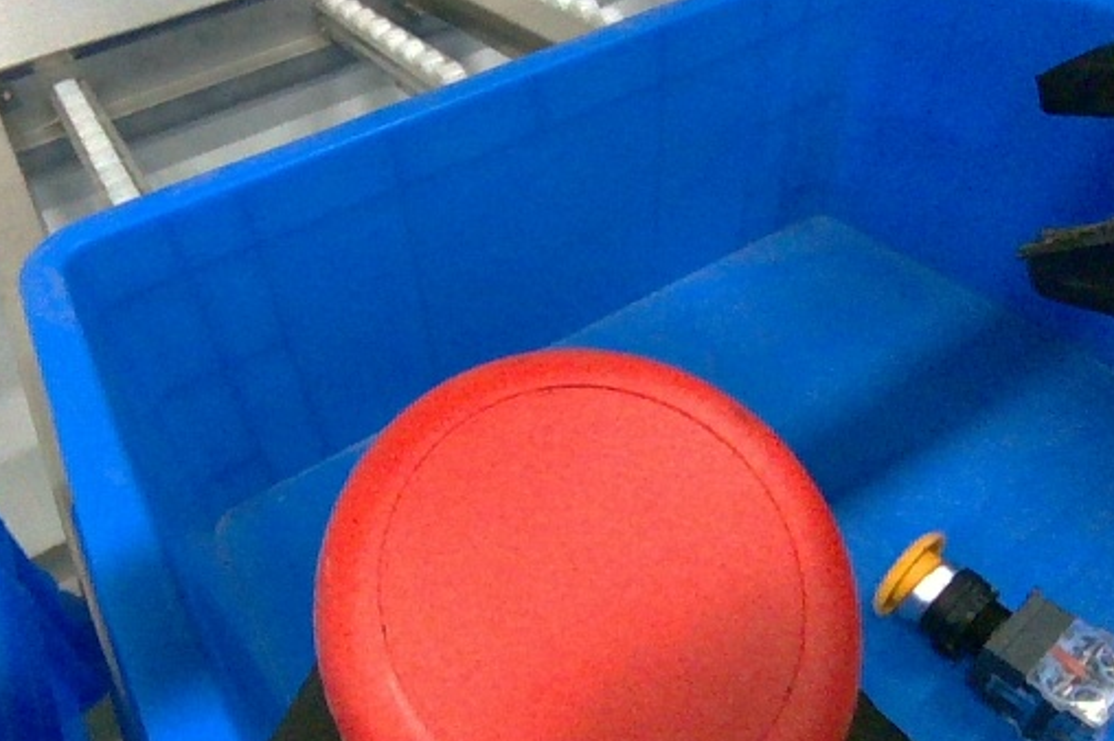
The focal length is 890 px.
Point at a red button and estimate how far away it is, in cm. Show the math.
Location: (586, 595)
Endpoints: (316, 607), (856, 607)
Span in the image = 856 − 316 = 540 px
Physical span ≈ 3.8 cm
Distance from the camera = focal length × physical span ÷ span in the image = 890 × 3.8 ÷ 540 = 6.3 cm
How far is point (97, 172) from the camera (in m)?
0.72
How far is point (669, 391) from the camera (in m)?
0.07
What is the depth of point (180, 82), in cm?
87.6
